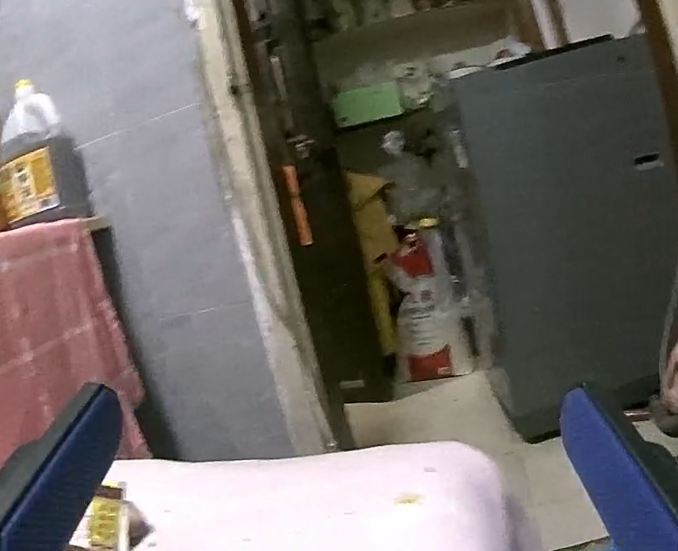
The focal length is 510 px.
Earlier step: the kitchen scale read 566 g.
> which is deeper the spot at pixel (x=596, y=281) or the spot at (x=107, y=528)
the spot at pixel (x=596, y=281)
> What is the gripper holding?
Nothing visible
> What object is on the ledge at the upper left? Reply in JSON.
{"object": "plastic jug"}
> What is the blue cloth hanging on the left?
The cloth hanging on the left is pinkish red, not blue.
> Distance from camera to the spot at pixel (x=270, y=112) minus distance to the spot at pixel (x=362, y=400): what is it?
-829 millimetres
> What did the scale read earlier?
The scale read 566 g.
